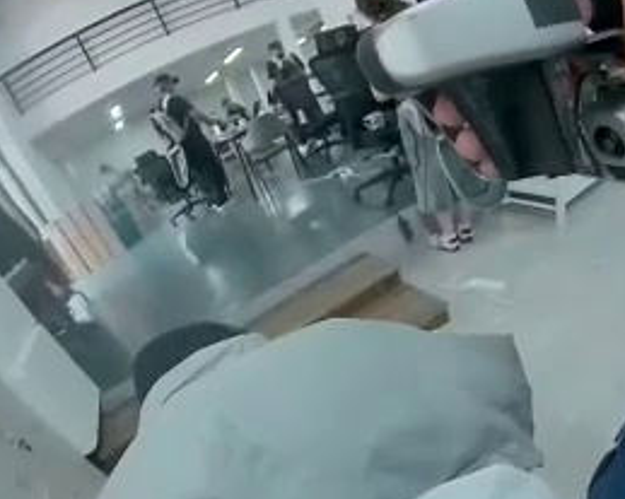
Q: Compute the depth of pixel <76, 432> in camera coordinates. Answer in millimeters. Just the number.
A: 1369
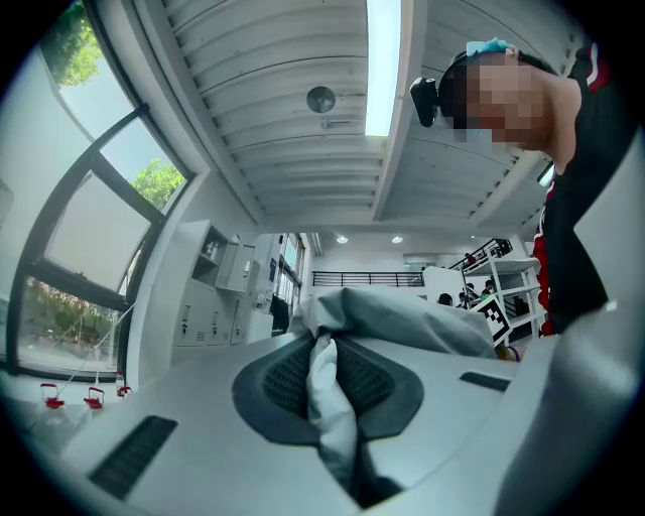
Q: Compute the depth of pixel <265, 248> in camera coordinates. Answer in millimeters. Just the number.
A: 3154
